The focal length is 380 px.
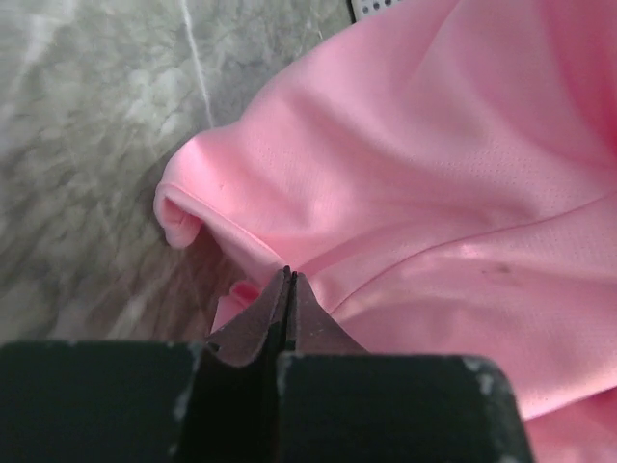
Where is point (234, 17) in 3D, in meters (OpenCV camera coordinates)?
(-0.043, -0.129, 0.223)

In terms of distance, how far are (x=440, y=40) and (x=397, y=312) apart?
114 mm

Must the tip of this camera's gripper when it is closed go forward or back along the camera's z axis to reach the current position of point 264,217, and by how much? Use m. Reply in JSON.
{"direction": "forward", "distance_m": 0.021}

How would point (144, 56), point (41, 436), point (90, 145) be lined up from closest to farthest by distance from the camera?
point (41, 436), point (90, 145), point (144, 56)

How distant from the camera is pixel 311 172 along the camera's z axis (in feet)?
0.549

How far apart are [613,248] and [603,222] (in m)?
0.010

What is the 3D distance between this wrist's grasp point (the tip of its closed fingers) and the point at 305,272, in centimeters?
2.3

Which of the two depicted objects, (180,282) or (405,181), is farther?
(180,282)

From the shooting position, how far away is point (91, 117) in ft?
0.488

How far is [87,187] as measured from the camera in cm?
14.8

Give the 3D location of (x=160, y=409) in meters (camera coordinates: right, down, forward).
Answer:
(-0.012, 0.014, 0.030)

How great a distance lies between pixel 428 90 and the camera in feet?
0.512

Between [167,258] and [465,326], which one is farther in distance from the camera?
[167,258]

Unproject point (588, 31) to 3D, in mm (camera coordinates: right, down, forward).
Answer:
(100, -72, 132)

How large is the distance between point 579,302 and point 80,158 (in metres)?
0.201

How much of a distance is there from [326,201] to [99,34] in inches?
4.56

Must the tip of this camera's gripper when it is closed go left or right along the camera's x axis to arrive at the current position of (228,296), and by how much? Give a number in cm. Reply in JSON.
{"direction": "left", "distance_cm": 3.7}

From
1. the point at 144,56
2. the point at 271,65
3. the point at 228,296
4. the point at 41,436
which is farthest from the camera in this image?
the point at 271,65

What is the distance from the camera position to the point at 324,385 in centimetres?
3.2

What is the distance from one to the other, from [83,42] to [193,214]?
0.079 m

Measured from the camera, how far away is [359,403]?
3.1 cm

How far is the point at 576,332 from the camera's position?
14.0 centimetres

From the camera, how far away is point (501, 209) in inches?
6.06

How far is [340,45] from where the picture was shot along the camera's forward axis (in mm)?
161

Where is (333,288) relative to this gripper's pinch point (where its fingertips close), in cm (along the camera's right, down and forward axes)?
(1.7, 0.7, 1.8)

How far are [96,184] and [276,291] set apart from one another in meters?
0.091

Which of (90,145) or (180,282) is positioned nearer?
(90,145)
